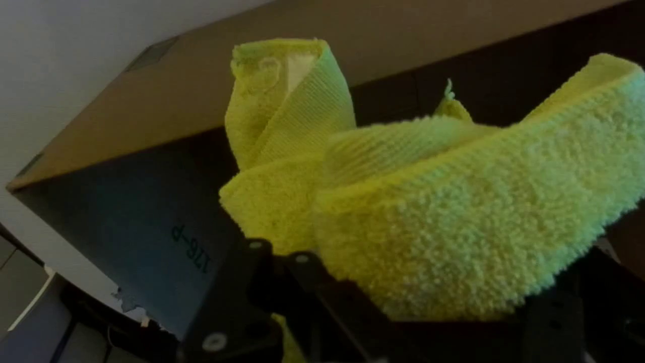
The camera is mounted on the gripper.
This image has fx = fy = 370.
what depth is point (26, 55) at
Roughly is fine. 45 centimetres
Not the pixel distance, the real one: how far is point (580, 328) from point (108, 47)? Roughly is fine. 51 centimetres
is point (349, 284) closer than 22 centimetres to the camera
(Y/N) Y
